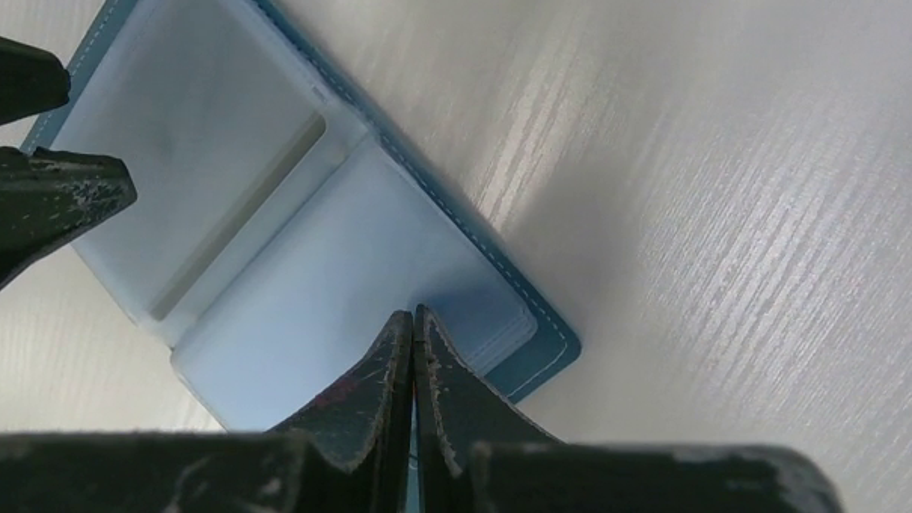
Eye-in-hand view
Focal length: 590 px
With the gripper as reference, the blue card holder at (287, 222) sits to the left.
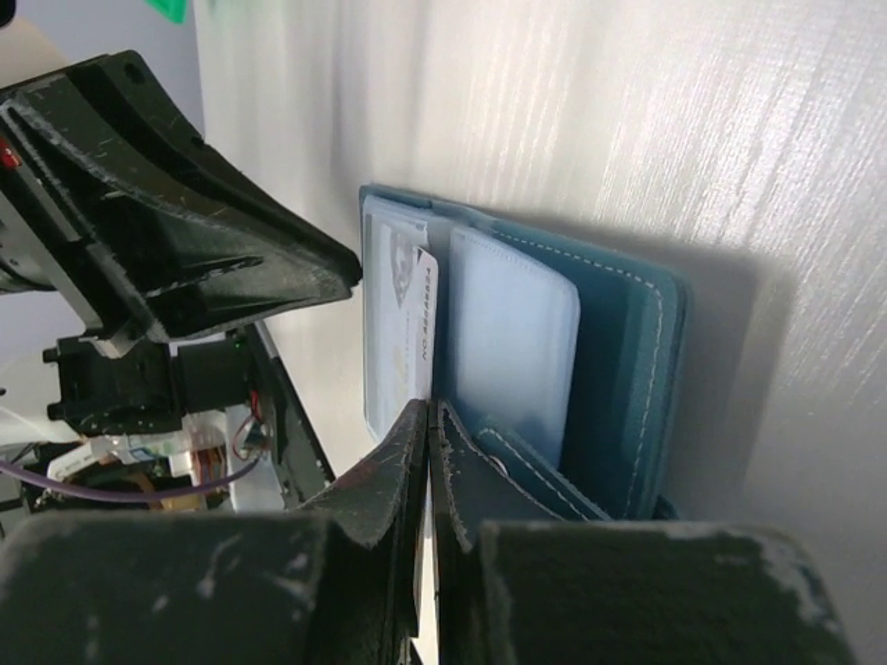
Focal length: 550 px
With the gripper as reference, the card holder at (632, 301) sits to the right.
